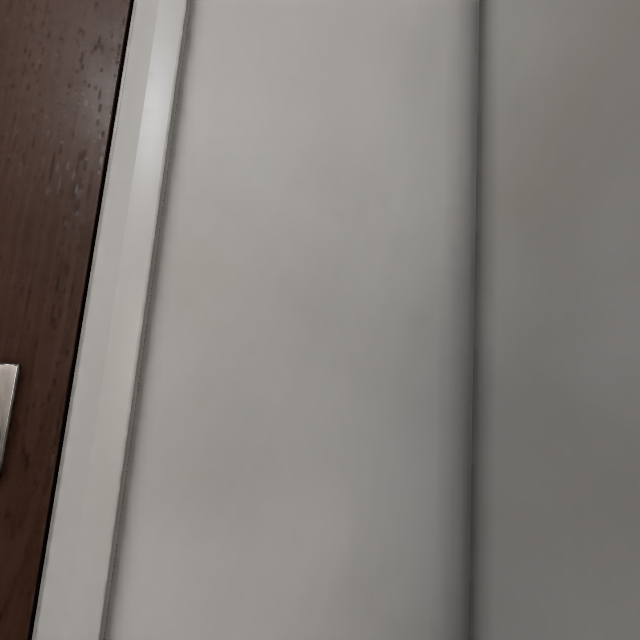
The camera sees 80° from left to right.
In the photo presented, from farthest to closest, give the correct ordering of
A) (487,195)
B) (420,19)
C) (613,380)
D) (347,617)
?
(420,19) → (487,195) → (347,617) → (613,380)

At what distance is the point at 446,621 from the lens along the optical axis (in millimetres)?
391

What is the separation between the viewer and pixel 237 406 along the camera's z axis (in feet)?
1.240

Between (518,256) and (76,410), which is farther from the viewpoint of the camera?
(518,256)

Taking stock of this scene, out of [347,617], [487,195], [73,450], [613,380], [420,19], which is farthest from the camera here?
[420,19]

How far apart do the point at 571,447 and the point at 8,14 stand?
65.5cm

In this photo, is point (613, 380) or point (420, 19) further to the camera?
point (420, 19)

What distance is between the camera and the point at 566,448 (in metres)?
0.299

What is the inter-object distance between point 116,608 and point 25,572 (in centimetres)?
8.3

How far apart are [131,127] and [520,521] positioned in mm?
521

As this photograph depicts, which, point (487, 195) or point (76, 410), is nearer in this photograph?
point (76, 410)

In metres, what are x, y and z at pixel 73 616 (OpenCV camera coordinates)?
(-0.206, 0.247, 0.319)

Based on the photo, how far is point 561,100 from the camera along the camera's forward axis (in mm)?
339

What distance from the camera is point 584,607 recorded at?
271 millimetres

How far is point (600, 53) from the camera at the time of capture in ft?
0.996

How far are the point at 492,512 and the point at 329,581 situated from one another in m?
0.174

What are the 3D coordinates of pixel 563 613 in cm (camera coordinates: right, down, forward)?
(18.3, 22.1, 28.7)

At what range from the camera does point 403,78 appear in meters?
0.461

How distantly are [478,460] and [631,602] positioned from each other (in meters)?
0.170

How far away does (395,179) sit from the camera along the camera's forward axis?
0.442 metres

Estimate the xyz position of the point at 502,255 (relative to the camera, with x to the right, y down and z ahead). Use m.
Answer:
(0.191, -0.067, 0.400)

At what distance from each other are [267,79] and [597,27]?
30.8 centimetres

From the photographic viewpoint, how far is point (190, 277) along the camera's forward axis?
0.384 meters
